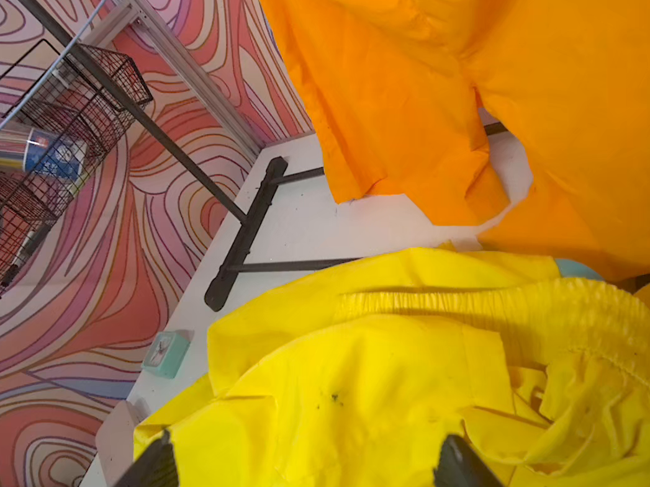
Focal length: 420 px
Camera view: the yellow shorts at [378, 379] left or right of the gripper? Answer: Right, I think.
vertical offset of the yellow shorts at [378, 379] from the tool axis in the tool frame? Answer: Move 10.9 cm down.
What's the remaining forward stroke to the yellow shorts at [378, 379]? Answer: 12.8 cm in the pointing direction.
